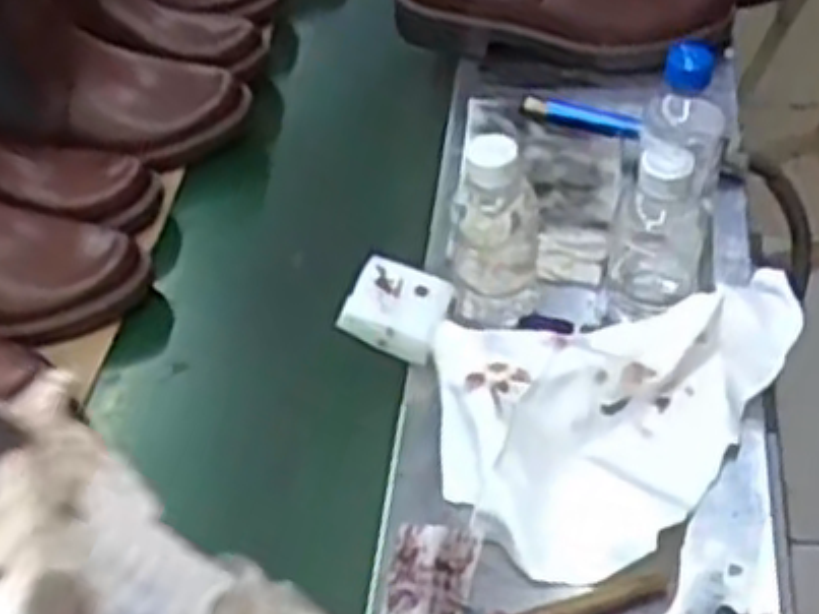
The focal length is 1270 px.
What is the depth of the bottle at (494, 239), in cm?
80.6
